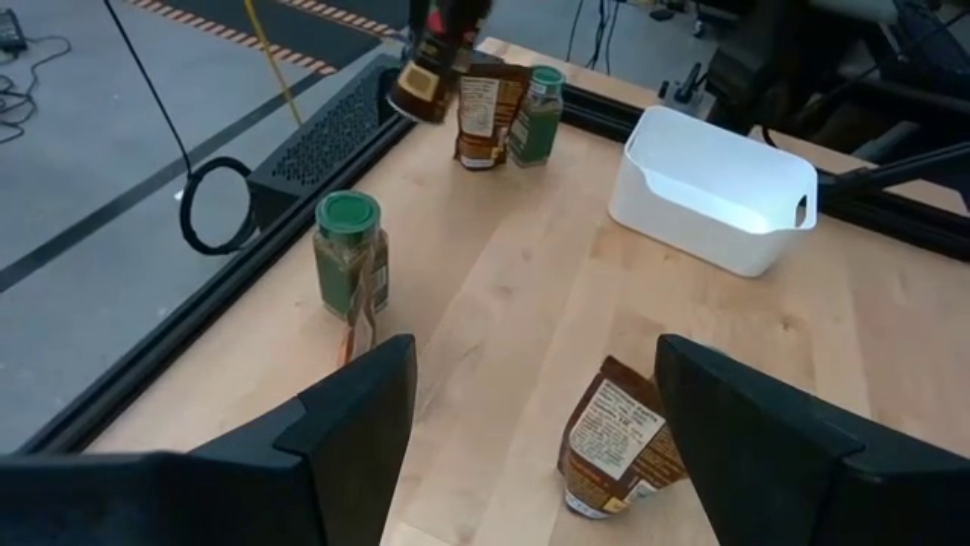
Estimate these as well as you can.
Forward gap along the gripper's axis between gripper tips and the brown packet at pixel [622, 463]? 14.5 cm.
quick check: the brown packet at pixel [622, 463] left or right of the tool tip Right.
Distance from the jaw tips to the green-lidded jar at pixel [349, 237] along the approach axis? 22.8 cm.
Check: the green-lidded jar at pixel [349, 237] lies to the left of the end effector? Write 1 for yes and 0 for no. 1
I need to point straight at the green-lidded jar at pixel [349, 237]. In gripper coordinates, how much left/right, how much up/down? Left by 10.6 cm; down by 3.3 cm.
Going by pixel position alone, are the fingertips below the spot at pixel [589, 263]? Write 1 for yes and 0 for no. 1.
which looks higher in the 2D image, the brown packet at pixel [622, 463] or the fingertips The fingertips.
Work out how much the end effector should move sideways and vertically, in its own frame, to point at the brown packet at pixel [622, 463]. Right by 7.0 cm; down by 15.2 cm.
